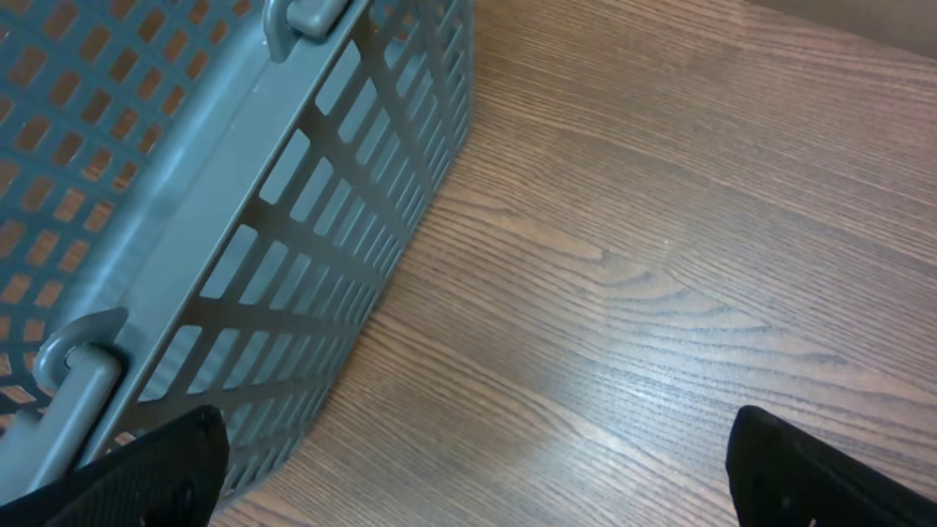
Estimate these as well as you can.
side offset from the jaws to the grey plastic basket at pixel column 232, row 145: left by 0.06 m
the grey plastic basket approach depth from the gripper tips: 0.06 m
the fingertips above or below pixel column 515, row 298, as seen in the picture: below
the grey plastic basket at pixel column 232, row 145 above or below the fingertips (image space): above
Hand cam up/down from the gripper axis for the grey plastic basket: up
